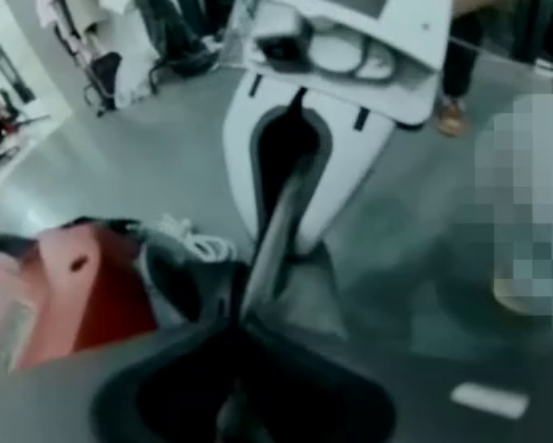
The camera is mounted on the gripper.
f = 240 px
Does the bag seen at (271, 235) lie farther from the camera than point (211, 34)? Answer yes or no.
no
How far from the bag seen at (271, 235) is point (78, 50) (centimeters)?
253.0
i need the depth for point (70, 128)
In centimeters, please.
159.9
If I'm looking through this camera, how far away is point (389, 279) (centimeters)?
52.2
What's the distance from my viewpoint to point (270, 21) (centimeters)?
8.7
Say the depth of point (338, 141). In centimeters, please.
12.0
